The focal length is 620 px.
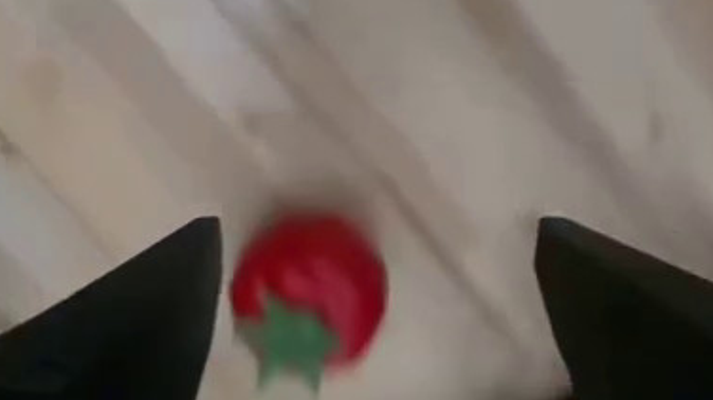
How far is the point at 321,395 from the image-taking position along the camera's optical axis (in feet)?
1.098

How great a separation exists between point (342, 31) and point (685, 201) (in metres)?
0.170

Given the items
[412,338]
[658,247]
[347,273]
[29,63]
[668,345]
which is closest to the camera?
[668,345]

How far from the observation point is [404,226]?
0.959ft

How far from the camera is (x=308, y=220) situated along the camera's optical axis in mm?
267

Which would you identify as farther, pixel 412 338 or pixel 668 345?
pixel 412 338

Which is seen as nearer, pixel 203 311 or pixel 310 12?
pixel 203 311

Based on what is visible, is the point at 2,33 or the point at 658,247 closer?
the point at 2,33

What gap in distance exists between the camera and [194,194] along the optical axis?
29.1cm

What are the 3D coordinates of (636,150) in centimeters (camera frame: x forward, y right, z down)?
(27.2, 12.2, -2.2)

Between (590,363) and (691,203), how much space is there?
0.724 feet

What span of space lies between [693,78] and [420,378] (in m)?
0.191

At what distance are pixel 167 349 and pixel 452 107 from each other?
0.207m

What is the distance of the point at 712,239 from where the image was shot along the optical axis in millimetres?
287

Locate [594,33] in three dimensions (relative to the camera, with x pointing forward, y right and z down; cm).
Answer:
(25.2, 9.8, -6.9)

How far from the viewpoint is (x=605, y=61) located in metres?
0.257

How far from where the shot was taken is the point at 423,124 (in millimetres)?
272

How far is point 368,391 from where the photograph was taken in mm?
332

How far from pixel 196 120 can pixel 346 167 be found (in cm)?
7.1

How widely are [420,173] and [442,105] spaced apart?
3.3 centimetres

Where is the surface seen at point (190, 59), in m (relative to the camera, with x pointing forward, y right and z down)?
(0.264, -0.073, -0.061)

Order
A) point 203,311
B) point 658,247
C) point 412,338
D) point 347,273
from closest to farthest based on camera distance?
point 203,311 < point 347,273 < point 658,247 < point 412,338

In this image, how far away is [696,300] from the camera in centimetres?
7.6
